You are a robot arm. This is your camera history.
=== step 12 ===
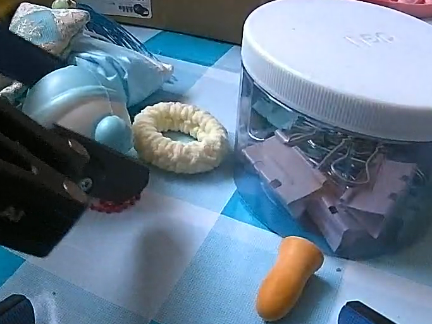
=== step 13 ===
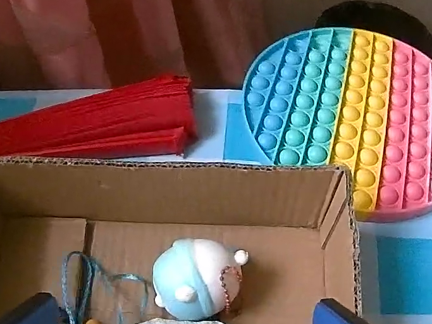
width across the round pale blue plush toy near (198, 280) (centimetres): 4.9
